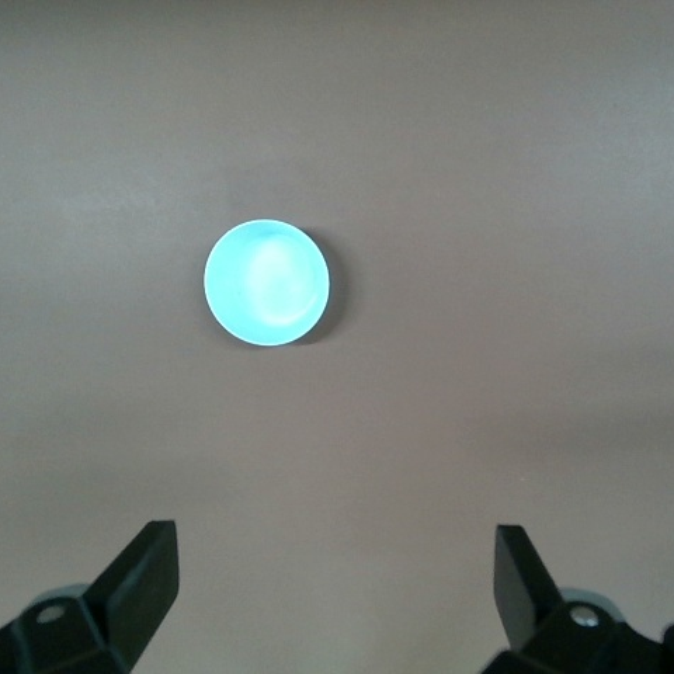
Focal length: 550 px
Left or right: where is the blue bowl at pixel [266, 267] relative to the jaws?
Answer:
left
How far away does the blue bowl sit from the point where this was shot?
Answer:
about 55.4 cm
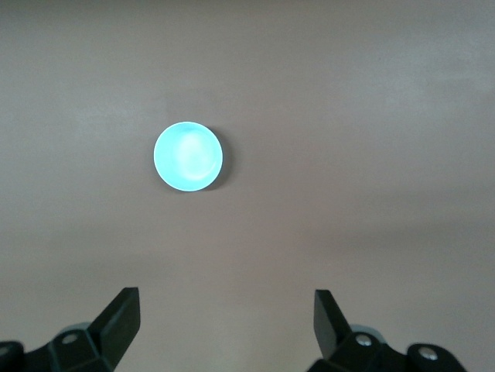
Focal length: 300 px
Left or right: where is the blue bowl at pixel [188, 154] relative to the jaws?
Answer:
left
How far away does the blue bowl sit from the point where this was shot?
Answer:
about 55.7 cm
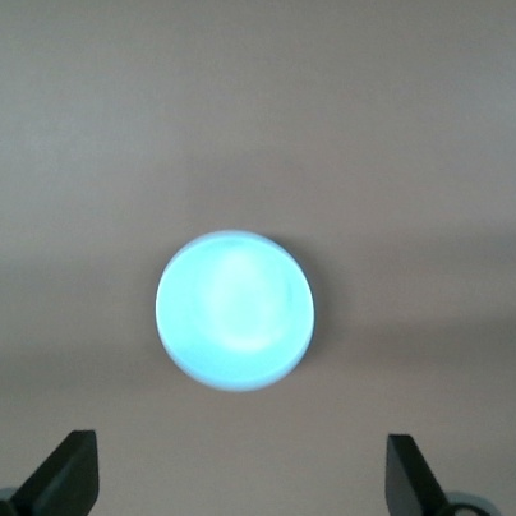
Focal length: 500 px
Left or right: where is the blue bowl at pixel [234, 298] relative to the jaws?
Answer:
left
How far away does the blue bowl sit from the point where this was shot?
Answer:
about 41.2 cm
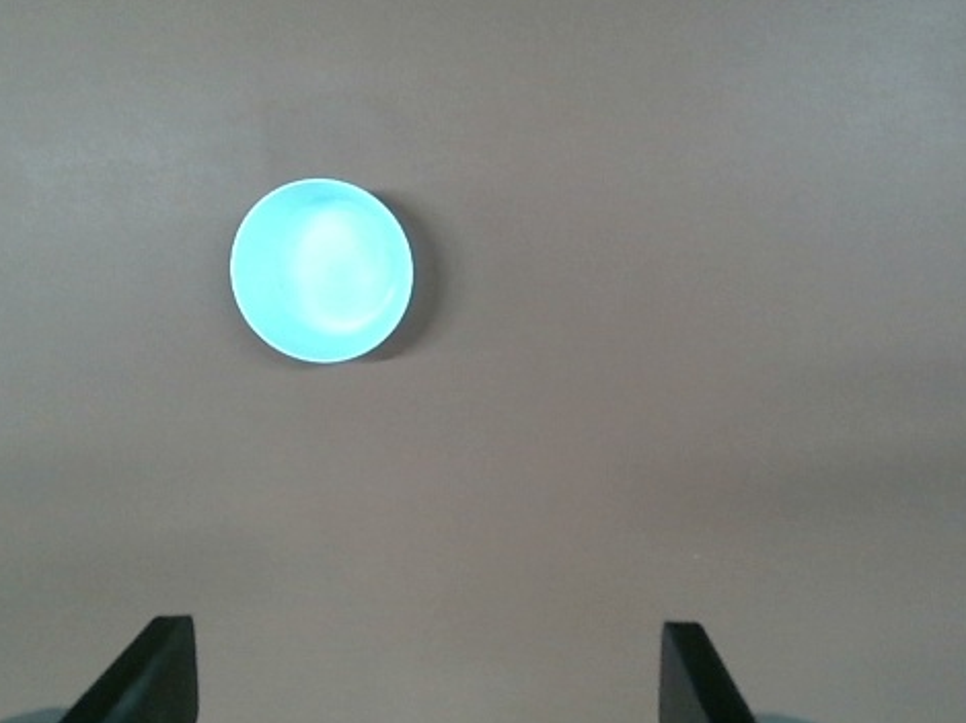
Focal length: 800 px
Left or right: where is the blue bowl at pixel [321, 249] relative to the jaws?
Answer:
left
How far away does the blue bowl sit from the point where this was shot?
Answer:
about 55.6 cm
